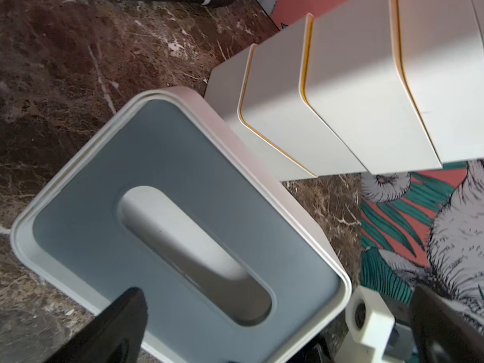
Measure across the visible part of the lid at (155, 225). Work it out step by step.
Real size: about 16.9 cm
Edges: (82, 148), (284, 360)
Apparent size = sqrt((284 - 82)^2 + (360 - 148)^2) = 293 px
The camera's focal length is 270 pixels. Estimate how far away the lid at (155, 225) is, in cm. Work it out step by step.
Distance = focal length * real size / apparent size = 270 * 16.9 / 293 = 15.6 cm
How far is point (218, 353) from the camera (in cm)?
17.1
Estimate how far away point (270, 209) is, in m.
0.157
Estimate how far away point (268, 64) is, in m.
0.348
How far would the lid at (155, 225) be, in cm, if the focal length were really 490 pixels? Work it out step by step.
Distance = focal length * real size / apparent size = 490 * 16.9 / 293 = 28.3 cm
